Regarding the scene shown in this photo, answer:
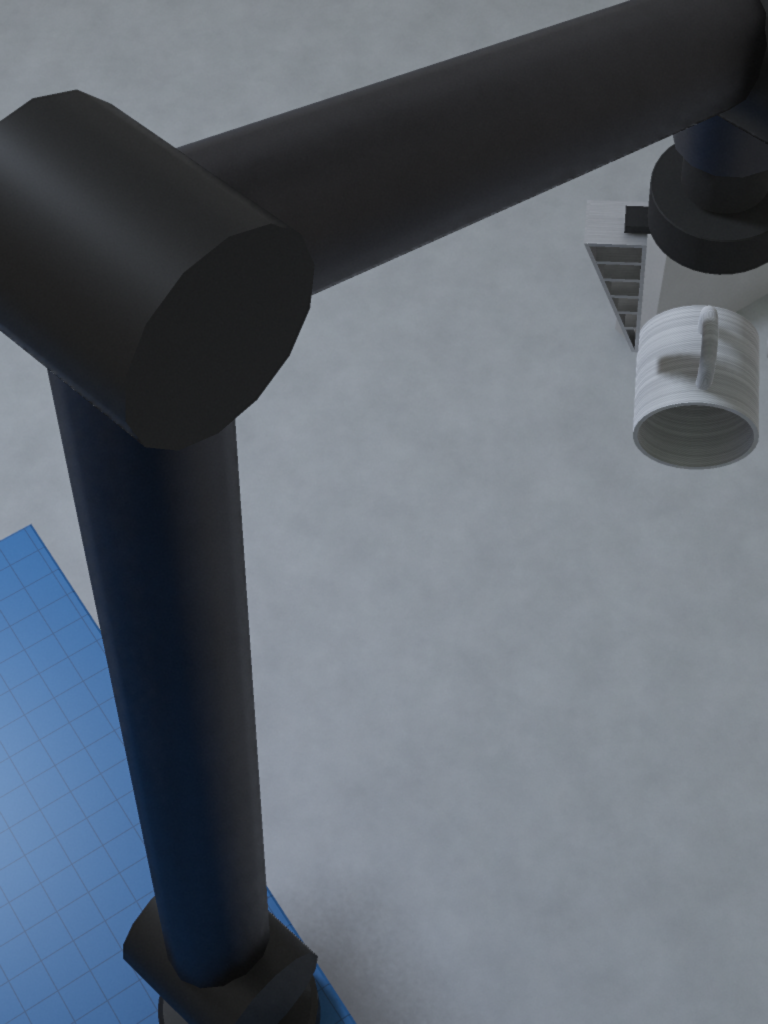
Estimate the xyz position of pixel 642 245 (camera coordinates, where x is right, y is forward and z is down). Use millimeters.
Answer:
(147, 913, -152)

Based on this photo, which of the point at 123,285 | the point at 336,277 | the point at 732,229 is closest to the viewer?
the point at 123,285

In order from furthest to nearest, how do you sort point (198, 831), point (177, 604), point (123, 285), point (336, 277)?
point (198, 831)
point (177, 604)
point (336, 277)
point (123, 285)

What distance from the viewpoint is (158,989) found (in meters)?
0.97

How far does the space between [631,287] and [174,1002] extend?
511 millimetres

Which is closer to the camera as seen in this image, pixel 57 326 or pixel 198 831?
pixel 57 326

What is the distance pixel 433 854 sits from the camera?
1.81 m

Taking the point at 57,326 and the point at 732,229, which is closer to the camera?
the point at 57,326

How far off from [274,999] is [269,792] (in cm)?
88.7

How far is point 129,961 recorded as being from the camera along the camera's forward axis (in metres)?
0.98

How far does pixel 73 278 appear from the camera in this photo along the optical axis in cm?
47.6

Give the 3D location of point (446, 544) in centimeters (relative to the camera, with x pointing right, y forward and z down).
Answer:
(7.9, 202.9, 4.1)

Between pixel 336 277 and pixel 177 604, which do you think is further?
pixel 177 604

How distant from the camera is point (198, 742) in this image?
707 millimetres

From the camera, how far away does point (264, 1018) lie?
97.6 cm

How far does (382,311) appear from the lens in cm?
224.0

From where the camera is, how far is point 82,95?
0.51m

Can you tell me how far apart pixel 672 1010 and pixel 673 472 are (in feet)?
2.28

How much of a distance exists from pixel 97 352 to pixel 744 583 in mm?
1606

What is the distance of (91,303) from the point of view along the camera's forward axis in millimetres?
473

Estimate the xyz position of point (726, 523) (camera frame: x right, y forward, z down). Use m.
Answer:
(0.434, 2.033, 0.015)

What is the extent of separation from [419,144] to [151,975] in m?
0.59

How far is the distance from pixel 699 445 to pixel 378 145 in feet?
1.86
